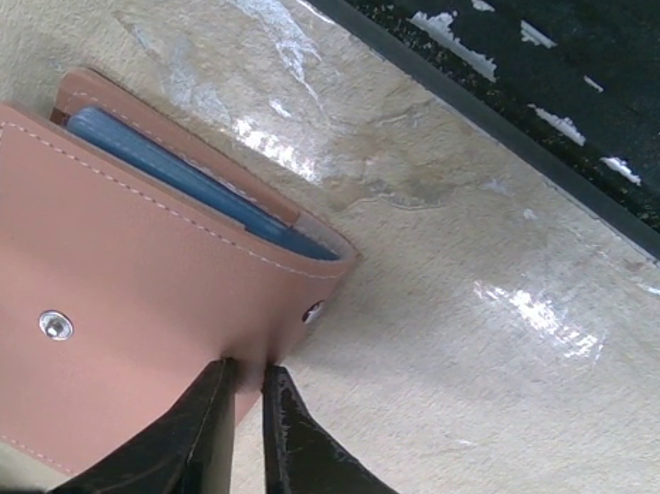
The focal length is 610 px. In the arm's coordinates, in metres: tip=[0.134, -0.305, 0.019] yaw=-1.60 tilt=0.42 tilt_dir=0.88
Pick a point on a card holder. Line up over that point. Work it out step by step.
Card holder: at (132, 286)
Where the gripper would land: (266, 347)
Gap right in the image ≈ -0.027 m
Gap up in the image ≈ 0.022 m
Image right, in the arm's axes = (cos(yaw), sin(yaw)) = (cos(-1.60), sin(-1.60)) = (-0.029, -1.000)
Image up, in the arm's axes = (-sin(yaw), cos(yaw)) = (1.000, -0.029)
Move = gap right × image right + gap up × image up = -0.027 × (-0.029, -1.000) + 0.022 × (1.000, -0.029) = (0.023, 0.026) m
New position = tip + move = (0.134, -0.305) + (0.023, 0.026) = (0.157, -0.279) m
Distance to move = √(0.023² + 0.026²) = 0.035 m
Already lined up (within 0.02 m)? 0.035 ≥ 0.02, so no
